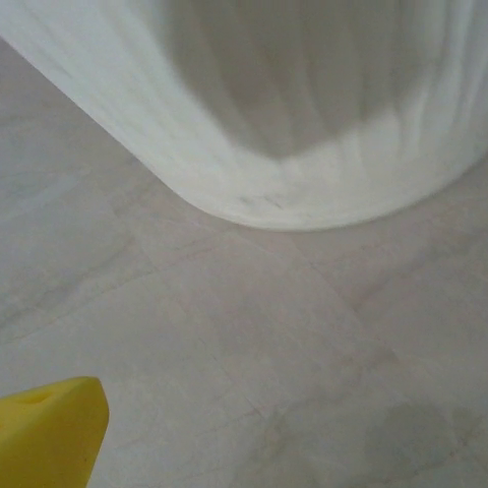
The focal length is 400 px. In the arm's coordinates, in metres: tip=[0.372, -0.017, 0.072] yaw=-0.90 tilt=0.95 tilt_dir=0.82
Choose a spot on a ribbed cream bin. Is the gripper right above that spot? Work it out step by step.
Ribbed cream bin: at (313, 102)
Going straight down, the gripper lands at: (337, 415)
Offset right in the image ≈ 0.008 m (measured in the arm's xy plane; from this camera angle, the point appears left of the landing spot)
Offset up in the image ≈ 0.068 m
Image right, in the arm's axes = (cos(yaw), sin(yaw)) = (cos(-0.90), sin(-0.90)) = (0.622, -0.783)
Image up, in the arm's axes = (-sin(yaw), cos(yaw)) = (0.783, 0.622)
Move = offset right × image right + offset up × image up = 0.008 × (0.622, -0.783) + 0.068 × (0.783, 0.622) = (0.058, 0.036) m
Target = tip + move = (0.372, -0.017) + (0.058, 0.036) = (0.430, 0.019) m
Distance to move = √(0.058² + 0.036²) = 0.068 m
Lined up (within 0.02 m)? 0.068 ≥ 0.02, so no
